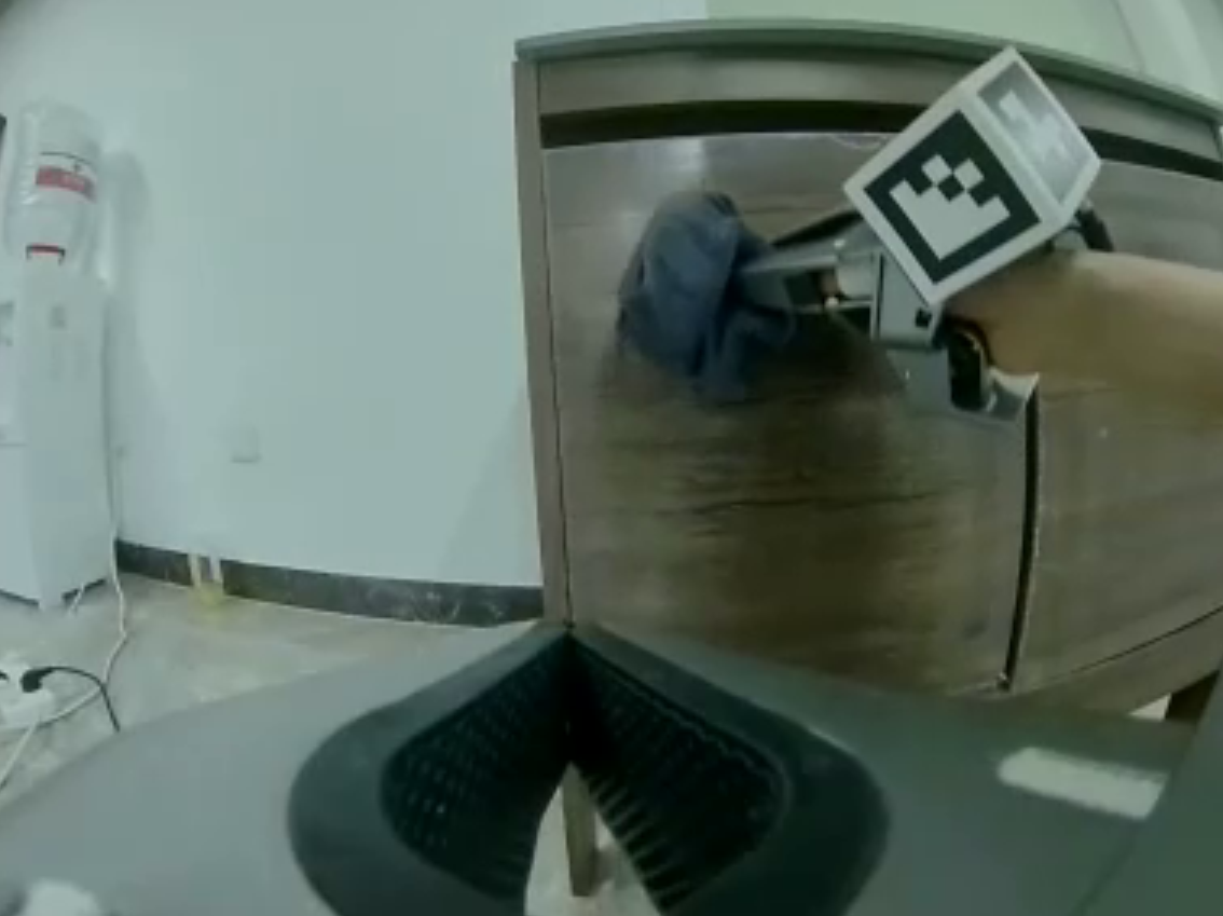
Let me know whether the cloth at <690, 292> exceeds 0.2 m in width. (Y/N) N
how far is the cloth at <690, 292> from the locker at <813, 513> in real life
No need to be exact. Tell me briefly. The Euclidean distance from the locker at <813, 513> to the cloth at <690, 292> measures 0.18 m.
